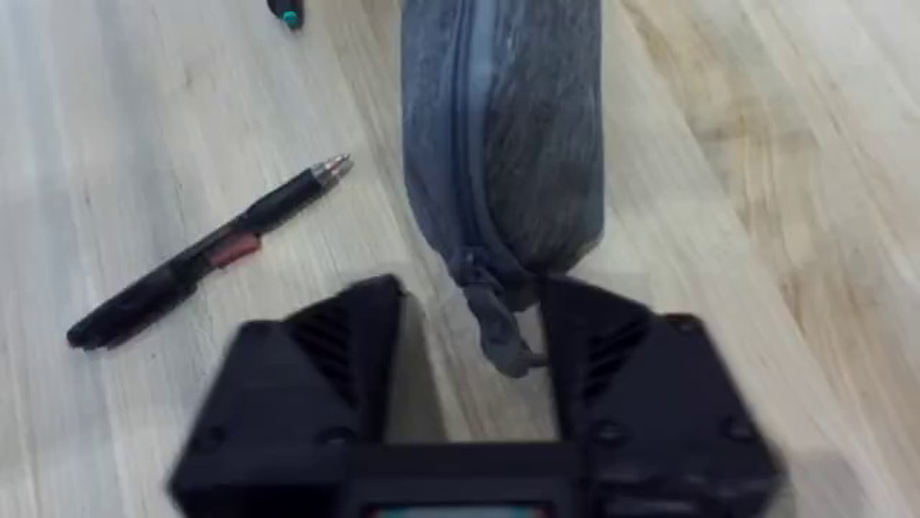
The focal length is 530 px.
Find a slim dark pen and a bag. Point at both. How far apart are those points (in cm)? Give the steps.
Slim dark pen: pixel (132, 310), depth ≈ 22.8 cm
Bag: pixel (503, 131), depth ≈ 15.4 cm
Difference across the image ≈ 16.7 cm
Depth difference = 22.8 - 15.4 = 7.4 cm
Total distance = sqrt(difference across the image^2 + depth difference^2) = sqrt(16.7^2 + 7.4^2) = 18.3 cm
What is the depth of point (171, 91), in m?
0.264
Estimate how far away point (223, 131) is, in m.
0.255
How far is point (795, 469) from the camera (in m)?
0.195
